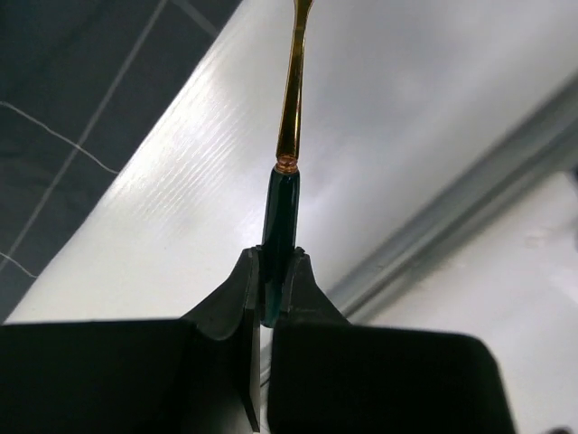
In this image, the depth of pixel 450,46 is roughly 7.7 in.
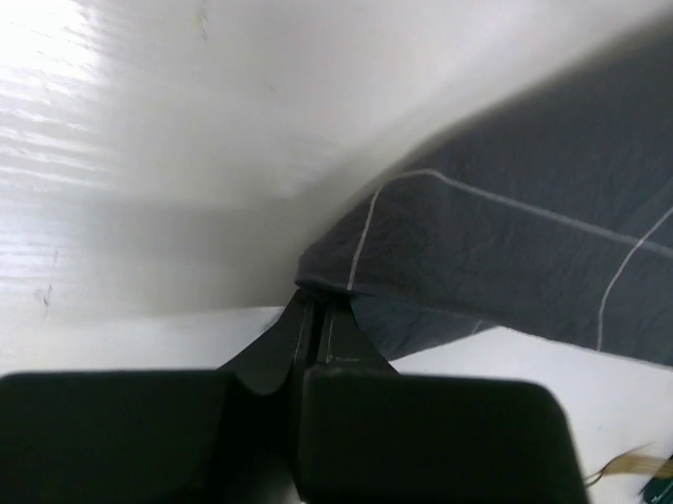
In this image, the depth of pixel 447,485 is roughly 1.1 in.
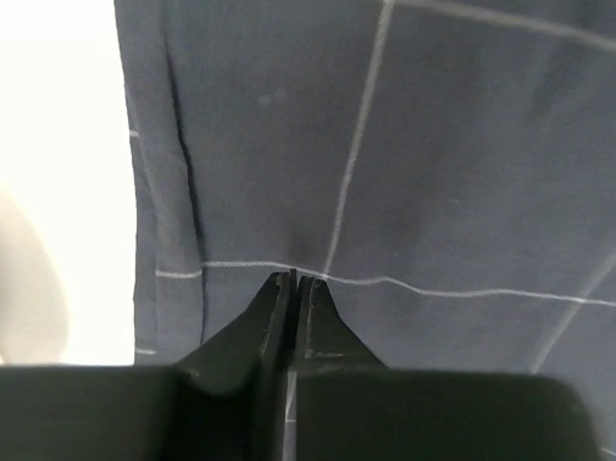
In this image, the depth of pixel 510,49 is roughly 4.9 in.
